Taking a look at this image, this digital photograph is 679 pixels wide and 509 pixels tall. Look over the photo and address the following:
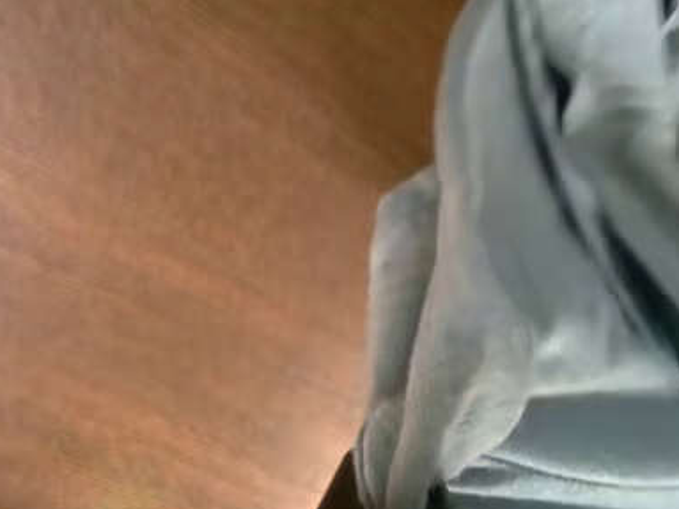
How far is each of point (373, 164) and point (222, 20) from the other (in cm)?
6.1

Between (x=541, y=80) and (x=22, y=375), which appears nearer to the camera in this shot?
(x=541, y=80)

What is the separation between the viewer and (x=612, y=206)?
0.17m

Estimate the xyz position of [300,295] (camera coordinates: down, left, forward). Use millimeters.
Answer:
(14, 13, 201)

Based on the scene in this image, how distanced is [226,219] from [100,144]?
0.139 feet

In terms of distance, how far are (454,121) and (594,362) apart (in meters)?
0.09

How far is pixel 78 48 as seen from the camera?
0.17 m

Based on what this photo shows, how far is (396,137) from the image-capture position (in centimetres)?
18.6

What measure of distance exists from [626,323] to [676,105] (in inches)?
2.75

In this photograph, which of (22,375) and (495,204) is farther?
(22,375)

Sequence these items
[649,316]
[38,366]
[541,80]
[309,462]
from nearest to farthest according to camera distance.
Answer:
[541,80], [649,316], [38,366], [309,462]

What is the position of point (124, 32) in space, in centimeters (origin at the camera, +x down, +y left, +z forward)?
(-6.3, 6.0, 17.2)

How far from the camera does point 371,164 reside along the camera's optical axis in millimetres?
188

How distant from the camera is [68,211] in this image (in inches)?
7.33

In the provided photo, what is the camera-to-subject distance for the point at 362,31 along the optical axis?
17.5 cm

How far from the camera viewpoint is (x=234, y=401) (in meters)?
0.21

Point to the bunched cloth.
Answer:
[435, 396]

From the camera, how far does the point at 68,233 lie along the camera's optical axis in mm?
188
